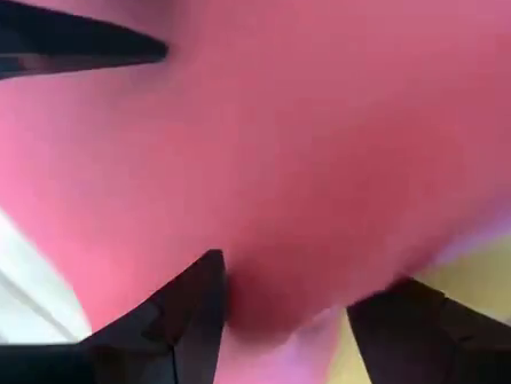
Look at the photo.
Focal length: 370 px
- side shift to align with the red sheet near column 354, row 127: right by 1.5 cm
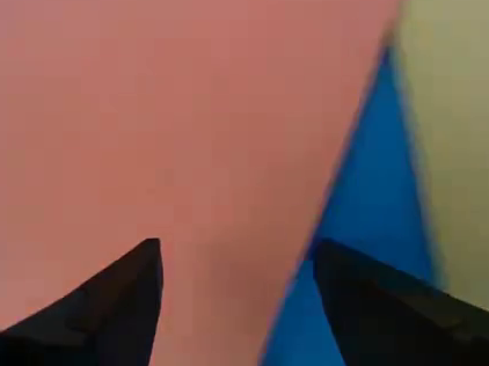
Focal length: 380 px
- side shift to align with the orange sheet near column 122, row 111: left by 4.5 cm
